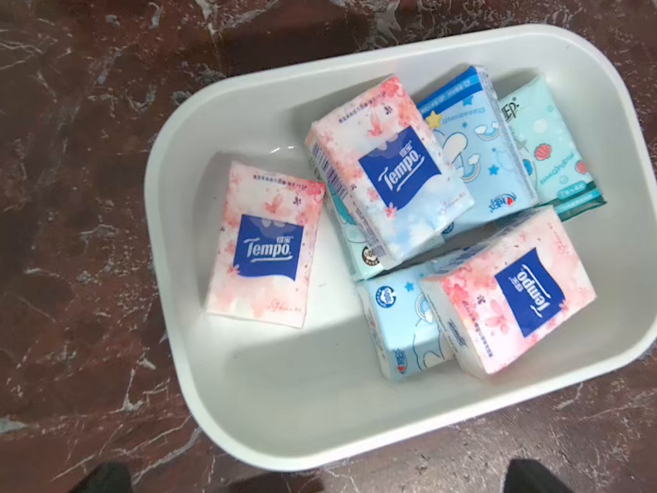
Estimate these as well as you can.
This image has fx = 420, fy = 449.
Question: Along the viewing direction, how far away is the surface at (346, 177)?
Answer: 7.9 in

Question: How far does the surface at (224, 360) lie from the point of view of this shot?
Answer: 9.3 in

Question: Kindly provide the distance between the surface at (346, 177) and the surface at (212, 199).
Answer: 3.4 in

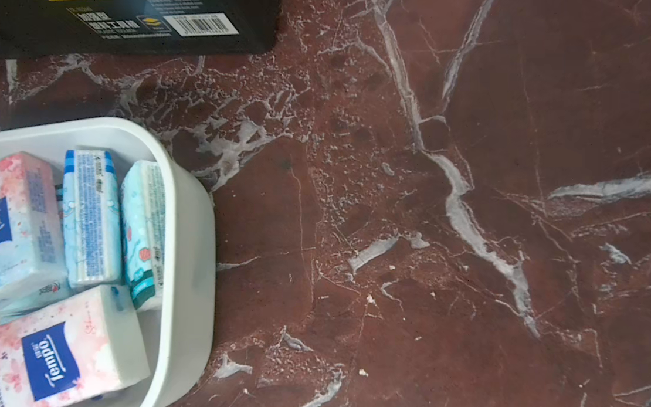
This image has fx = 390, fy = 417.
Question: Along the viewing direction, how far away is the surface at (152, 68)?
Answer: 12.3 in

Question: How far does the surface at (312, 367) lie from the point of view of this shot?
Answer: 9.3 in

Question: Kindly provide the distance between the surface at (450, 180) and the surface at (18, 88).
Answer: 13.8 in

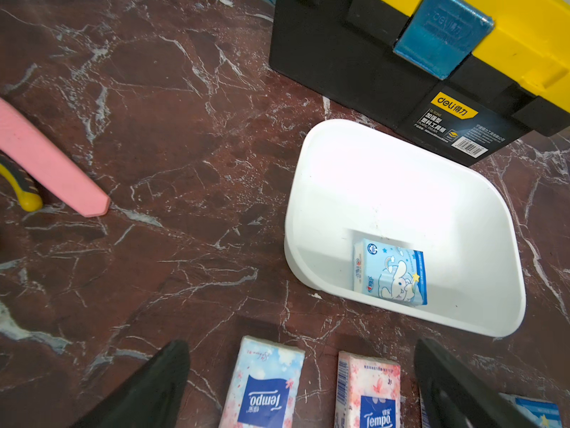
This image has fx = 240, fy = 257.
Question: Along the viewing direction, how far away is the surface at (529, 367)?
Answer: 10.4 in

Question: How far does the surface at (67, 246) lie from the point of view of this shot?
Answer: 8.4 in

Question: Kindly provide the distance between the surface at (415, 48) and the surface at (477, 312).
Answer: 10.0 in

